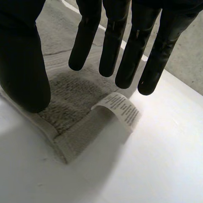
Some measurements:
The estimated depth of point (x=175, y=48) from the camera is 0.547 m.
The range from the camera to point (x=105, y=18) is 0.616 m.
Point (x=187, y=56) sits 0.538 m from the camera.
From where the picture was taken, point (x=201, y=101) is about 0.499 m away.
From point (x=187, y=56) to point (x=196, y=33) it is 0.066 m.
